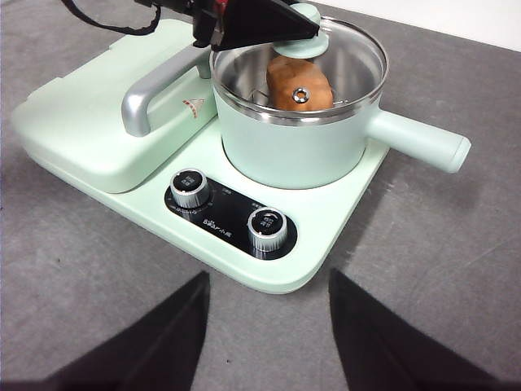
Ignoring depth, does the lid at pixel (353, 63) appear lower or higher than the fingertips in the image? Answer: higher
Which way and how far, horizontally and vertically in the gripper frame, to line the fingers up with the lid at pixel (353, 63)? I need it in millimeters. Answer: right: 83 mm, up: 62 mm
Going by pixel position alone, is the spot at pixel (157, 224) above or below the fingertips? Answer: above
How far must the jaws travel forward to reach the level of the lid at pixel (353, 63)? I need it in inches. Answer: 10.8 in
